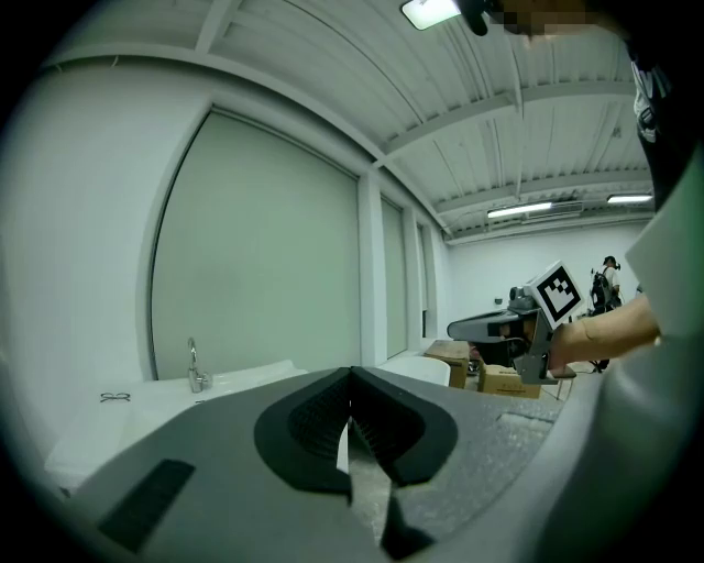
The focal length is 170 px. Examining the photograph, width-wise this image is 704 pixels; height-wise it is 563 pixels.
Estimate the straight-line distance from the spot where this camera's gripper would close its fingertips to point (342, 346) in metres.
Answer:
1.407

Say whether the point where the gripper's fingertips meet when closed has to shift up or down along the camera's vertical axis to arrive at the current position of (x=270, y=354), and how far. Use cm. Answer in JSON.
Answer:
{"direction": "down", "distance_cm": 40.4}

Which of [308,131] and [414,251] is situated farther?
[414,251]

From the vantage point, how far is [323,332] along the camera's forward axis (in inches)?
50.81

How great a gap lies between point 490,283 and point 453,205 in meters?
2.089

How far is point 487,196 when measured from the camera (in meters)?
2.093

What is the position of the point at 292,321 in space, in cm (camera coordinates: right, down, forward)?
(-40.6, 26.4, 110.2)

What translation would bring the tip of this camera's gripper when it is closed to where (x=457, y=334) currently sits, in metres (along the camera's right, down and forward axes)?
(0.163, 0.029, 0.125)

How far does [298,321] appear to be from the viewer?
1.138 metres

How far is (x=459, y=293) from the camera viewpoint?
12.085 feet

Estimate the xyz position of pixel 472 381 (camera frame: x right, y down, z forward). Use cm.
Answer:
(163.8, 131.4, 175.0)

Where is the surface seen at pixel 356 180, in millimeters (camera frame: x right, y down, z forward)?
(73, -1197, 1751)

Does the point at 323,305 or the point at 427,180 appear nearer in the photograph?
the point at 323,305

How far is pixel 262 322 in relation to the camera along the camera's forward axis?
3.123 ft

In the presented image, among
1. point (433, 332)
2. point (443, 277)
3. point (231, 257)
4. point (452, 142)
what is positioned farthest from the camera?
point (443, 277)

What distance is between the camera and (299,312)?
3.778ft

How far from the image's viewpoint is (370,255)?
62.57 inches

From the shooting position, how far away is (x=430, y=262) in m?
2.895

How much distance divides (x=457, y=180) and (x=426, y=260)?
4.787 ft

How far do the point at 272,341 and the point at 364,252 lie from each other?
1141 millimetres

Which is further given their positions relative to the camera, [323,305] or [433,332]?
[433,332]

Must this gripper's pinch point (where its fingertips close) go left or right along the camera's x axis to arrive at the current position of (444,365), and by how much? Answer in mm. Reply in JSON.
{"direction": "right", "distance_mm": 935}

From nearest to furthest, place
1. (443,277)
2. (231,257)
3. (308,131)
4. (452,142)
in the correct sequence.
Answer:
(231,257)
(308,131)
(452,142)
(443,277)

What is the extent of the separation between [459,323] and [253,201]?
1.251 m

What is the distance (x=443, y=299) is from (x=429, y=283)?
24.60 inches

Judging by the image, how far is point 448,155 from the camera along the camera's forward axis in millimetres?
1603

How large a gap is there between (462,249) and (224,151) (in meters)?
4.652
